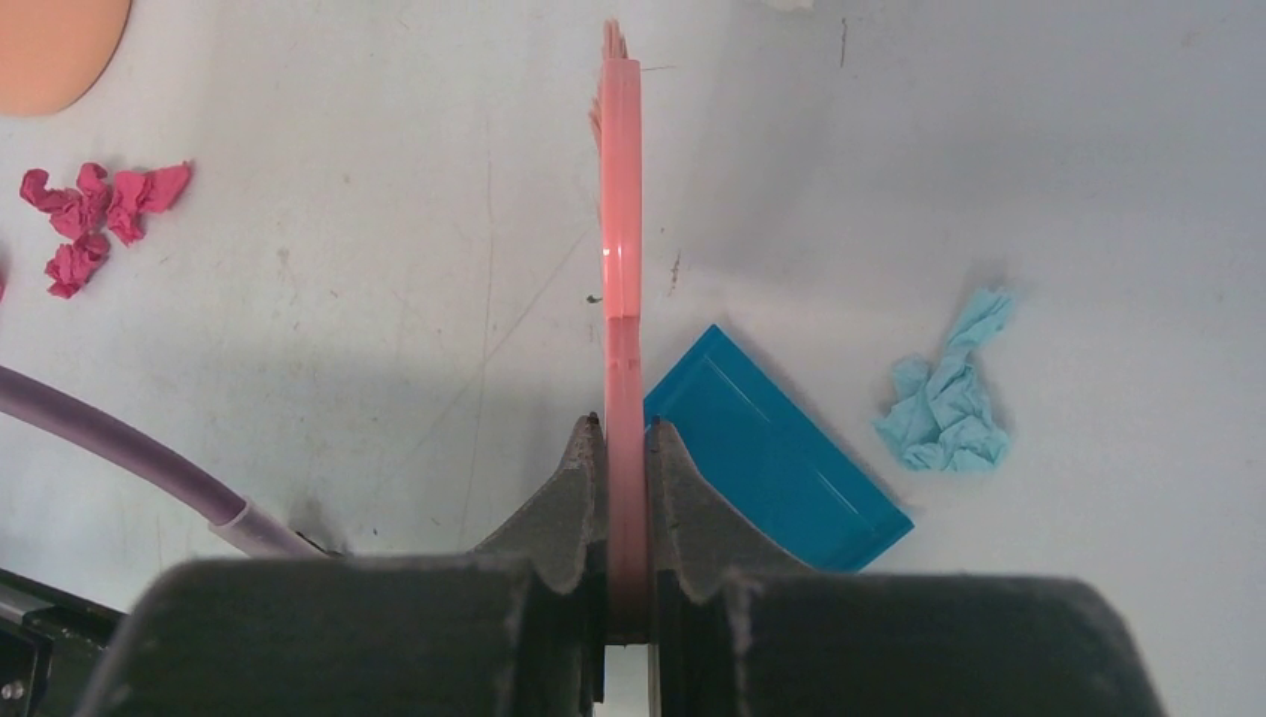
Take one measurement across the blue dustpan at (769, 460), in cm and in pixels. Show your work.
Physical size ≈ 12.8 cm
Endpoints: (675, 366), (871, 561)
Size in the image = sqrt((871 - 675)^2 + (561 - 366)^2) = 276 px
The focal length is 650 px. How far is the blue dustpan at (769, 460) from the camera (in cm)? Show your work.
Depth = focal length * physical size / size in the image = 650 * 12.8 / 276 = 30.1 cm
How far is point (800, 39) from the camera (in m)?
0.324
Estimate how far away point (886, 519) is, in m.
0.286
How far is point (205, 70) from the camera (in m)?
0.485
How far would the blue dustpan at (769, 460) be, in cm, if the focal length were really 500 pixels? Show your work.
Depth = focal length * physical size / size in the image = 500 * 12.8 / 276 = 23.2 cm
